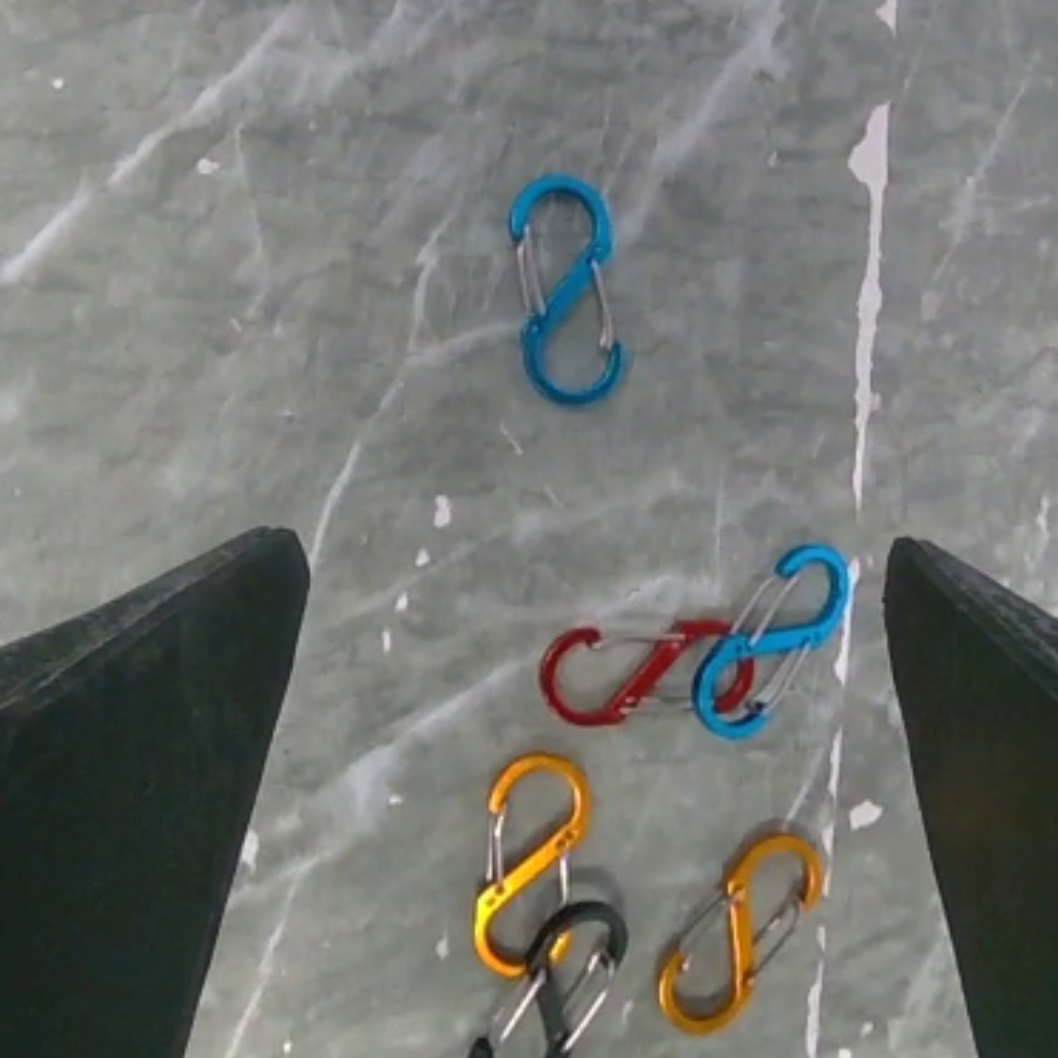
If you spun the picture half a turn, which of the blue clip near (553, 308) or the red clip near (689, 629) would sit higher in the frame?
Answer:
The red clip.
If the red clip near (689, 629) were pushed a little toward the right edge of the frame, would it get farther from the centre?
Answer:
Yes.
